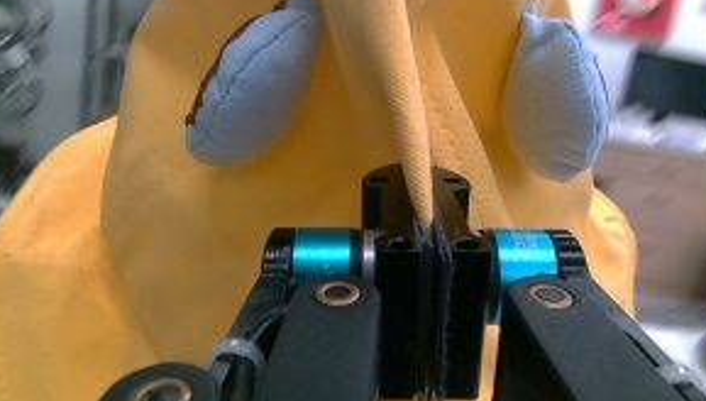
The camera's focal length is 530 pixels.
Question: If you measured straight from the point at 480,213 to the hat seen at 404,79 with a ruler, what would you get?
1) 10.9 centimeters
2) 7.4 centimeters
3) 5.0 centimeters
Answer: 3) 5.0 centimeters

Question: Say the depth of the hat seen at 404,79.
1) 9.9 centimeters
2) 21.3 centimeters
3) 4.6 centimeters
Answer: 1) 9.9 centimeters

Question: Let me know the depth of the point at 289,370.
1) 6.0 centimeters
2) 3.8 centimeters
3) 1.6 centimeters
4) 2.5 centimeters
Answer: 1) 6.0 centimeters

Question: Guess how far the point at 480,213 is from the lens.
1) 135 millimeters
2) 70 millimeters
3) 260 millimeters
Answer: 1) 135 millimeters

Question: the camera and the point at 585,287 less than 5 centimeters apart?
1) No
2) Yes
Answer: 1) No

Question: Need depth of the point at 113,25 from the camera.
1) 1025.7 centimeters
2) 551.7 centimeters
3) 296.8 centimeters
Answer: 3) 296.8 centimeters

